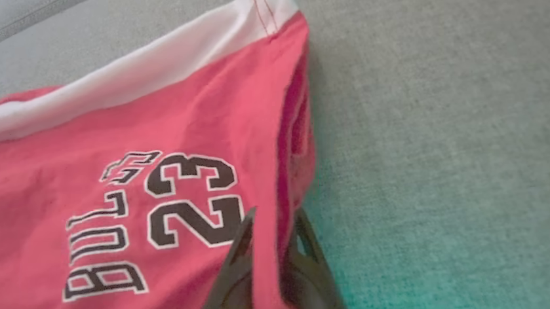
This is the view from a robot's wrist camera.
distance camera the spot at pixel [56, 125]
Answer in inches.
6.4

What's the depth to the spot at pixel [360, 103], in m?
0.135

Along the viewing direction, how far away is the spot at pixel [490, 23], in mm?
142

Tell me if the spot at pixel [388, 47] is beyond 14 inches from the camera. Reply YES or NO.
NO

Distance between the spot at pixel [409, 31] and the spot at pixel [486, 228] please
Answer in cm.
9.4

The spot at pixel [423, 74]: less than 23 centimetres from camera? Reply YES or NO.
YES

